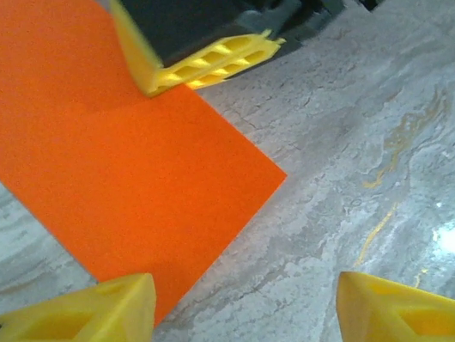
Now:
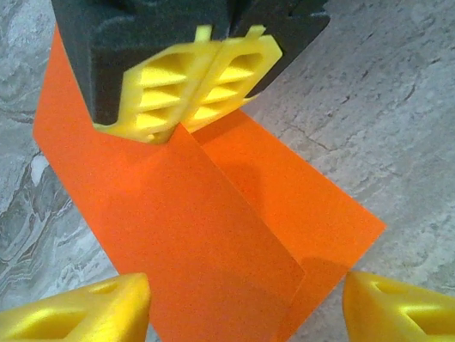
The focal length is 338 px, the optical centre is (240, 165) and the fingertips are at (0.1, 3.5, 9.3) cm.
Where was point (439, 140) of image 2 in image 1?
[320, 131]
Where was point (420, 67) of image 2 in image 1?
[312, 88]
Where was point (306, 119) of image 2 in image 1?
[242, 105]
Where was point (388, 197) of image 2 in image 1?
[292, 161]
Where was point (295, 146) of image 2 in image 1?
[233, 123]
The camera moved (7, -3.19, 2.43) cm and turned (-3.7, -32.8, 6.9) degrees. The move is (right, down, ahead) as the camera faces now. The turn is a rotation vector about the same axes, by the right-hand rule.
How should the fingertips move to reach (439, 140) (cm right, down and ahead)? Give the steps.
Match in image 1: (320, 131)
Lens distortion: small
With the camera's turn undone = (320, 131) rotated by (3.7, 32.8, -6.9) degrees = (584, 61)
Shift in x = 584 - 439 = 145 px
Pixels from centre = 584 - 240 = 344 px
Depth = (focal length · move right - pixels from centre · move ahead) / shift = (338 · 7 - 344 · 2.43) / 145 = (2366 - 835.92) / 145 = 1530.08 / 145 = 10.6 cm
Right of the camera = (x - centre x) · depth / focal length = (439 - 240) · 10.6 / 338 = 6.2 cm
Down from the camera = (y - centre y) · depth / focal length = (140 - 165) · 10.6 / 338 = -0.8 cm
From the fingertips = (right, down, depth) - fingertips = (6.2, -0.8, 10.6) - (0.1, 3.5, 9.3) = (6.1, -4.3, 1.3) cm
Between the fingers? no
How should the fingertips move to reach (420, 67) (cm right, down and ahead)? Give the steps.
Match in image 1: (312, 88)
Lens distortion: small
With the camera's turn undone = (312, 88) rotated by (3.7, 32.8, -6.9) degrees = (563, 4)
Shift in x = 563 - 420 = 143 px
Pixels from centre = 563 - 240 = 323 px
Depth = (focal length · move right - pixels from centre · move ahead) / shift = (338 · 7 - 323 · 2.43) / 143 = (2366 - 784.89) / 143 = 1581.11 / 143 = 11.1 cm
Right of the camera = (x - centre x) · depth / focal length = (420 - 240) · 11.1 / 338 = 5.9 cm
Down from the camera = (y - centre y) · depth / focal length = (67 - 165) · 11.1 / 338 = -3.2 cm
From the fingertips = (right, down, depth) - fingertips = (5.9, -3.2, 11.1) - (0.1, 3.5, 9.3) = (5.8, -6.7, 1.8) cm
Between the fingers? no
